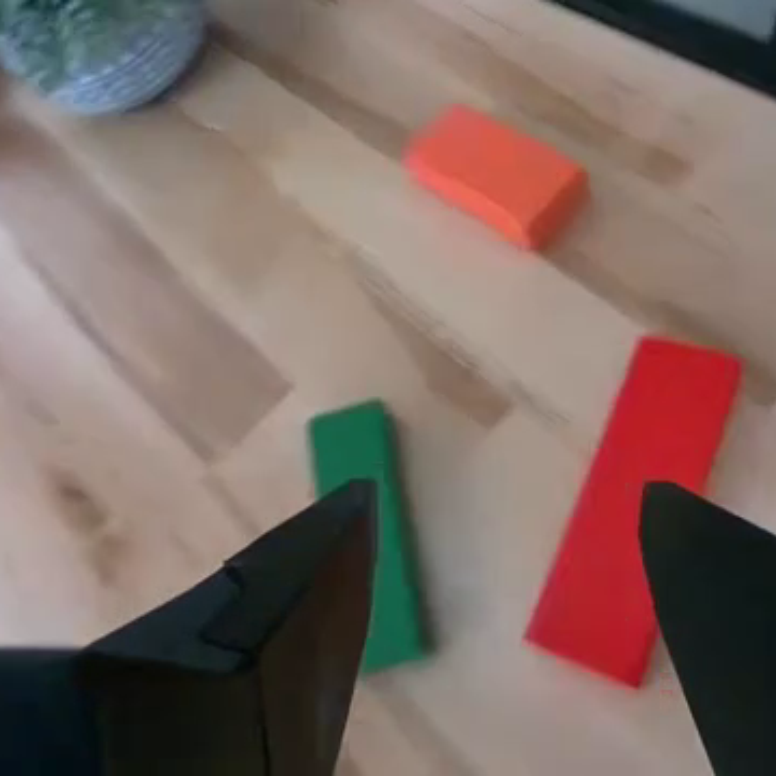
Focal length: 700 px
> Please find the distance between the red bar at (593, 626) and the gripper's fingertips. Roughly is fine. Answer in a sentence.
From the fingertips, the distance to the red bar at (593, 626) comes to 0.07 meters.
> For the green block at (354, 453), what's the left/right correction for the gripper? Roughly is fine. Answer in a sentence.
For the fingers to line up with the green block at (354, 453), the hand should shift 0.04 meters left.
> Please give the horizontal and the vertical move that line up the jaws with the orange block at (488, 169). Roughly is fine. Answer in a sentence.
You point straight at the orange block at (488, 169) after moving 0.00 meters left and 0.05 meters up.
> if the hand moves 0.065 meters straight ahead, does it still fall short of the green block at (354, 453)
Yes
> How much approach distance remains between the fingertips and the orange block at (488, 169)? Roughly is fine. Answer in a sentence.
The forward distance from the fingertips along the gripper's axis to the orange block at (488, 169) is 0.15 meters.
